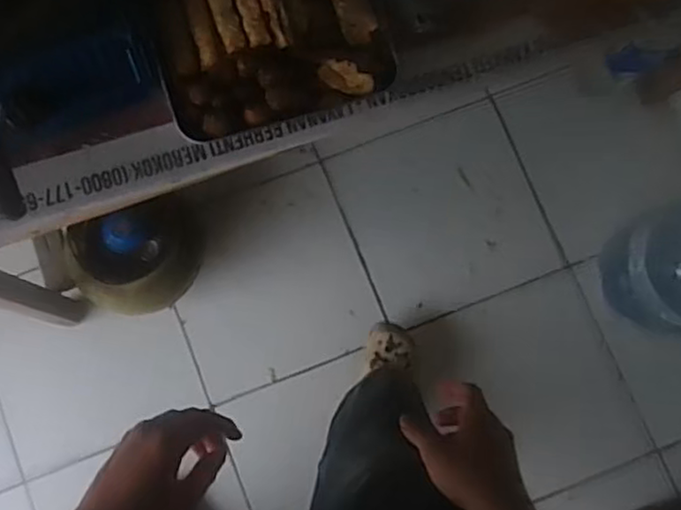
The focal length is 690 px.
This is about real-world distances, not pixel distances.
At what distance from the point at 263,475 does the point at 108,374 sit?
0.384 m

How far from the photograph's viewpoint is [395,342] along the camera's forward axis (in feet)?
4.565

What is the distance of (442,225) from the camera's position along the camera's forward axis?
4.997ft

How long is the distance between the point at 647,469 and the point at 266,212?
0.908 m

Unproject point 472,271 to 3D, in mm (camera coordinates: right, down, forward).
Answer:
(269, 33, 1520)

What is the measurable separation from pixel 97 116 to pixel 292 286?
776 mm

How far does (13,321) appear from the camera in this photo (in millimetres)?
1374

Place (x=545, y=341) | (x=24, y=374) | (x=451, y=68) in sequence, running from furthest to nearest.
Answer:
1. (x=545, y=341)
2. (x=24, y=374)
3. (x=451, y=68)

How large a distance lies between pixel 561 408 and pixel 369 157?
2.152 ft

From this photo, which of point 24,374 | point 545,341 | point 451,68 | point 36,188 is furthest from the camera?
point 545,341

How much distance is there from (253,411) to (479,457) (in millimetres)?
896

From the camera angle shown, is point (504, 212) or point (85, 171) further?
point (504, 212)

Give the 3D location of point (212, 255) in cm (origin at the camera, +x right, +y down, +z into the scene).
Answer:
(-27.3, 0.0, 143.3)

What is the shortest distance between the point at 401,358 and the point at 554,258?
404 millimetres

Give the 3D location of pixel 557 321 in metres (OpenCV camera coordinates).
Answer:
(0.438, 0.136, 1.522)

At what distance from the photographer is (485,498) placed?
1.853ft

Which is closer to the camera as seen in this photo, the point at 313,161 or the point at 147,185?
the point at 147,185

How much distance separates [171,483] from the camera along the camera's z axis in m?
0.523

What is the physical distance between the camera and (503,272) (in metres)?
1.524

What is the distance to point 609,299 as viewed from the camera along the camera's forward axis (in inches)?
58.19

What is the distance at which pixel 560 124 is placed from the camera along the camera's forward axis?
1.621m

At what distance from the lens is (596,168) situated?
1597mm
